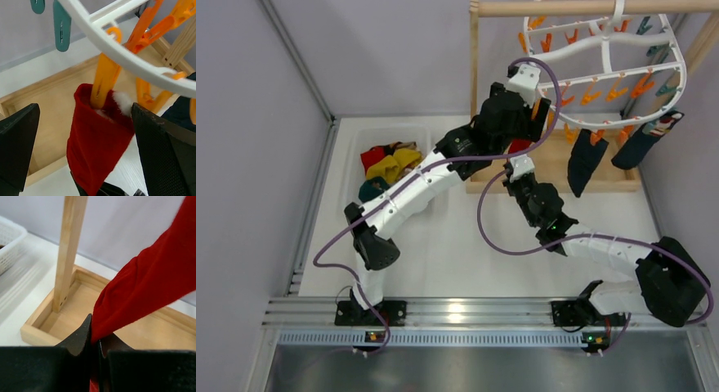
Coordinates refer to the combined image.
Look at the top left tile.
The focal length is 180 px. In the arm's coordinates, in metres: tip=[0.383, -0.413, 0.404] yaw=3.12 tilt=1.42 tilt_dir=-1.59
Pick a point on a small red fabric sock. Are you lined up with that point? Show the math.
Small red fabric sock: at (96, 145)
Where the gripper would land if lowered vertically: (83, 108)
Offset right in the picture ≈ 0.012 m
Offset up in the picture ≈ -0.021 m
Picture right, in the arm's axes = (cos(yaw), sin(yaw)) = (cos(3.12), sin(3.12)) = (-1.000, 0.022)
Picture up, in the arm's axes = (-sin(yaw), cos(yaw)) = (-0.022, -1.000)
Move = offset right × picture right + offset up × picture up = 0.012 × (-1.000, 0.022) + (-0.021) × (-0.022, -1.000) = (-0.012, 0.021) m
Target = tip + move = (0.383, -0.413) + (-0.012, 0.021) = (0.371, -0.392) m
Distance to move = √((-0.012)² + 0.021²) = 0.024 m
Lined up (within 0.02 m)? 0.024 ≥ 0.02, so no
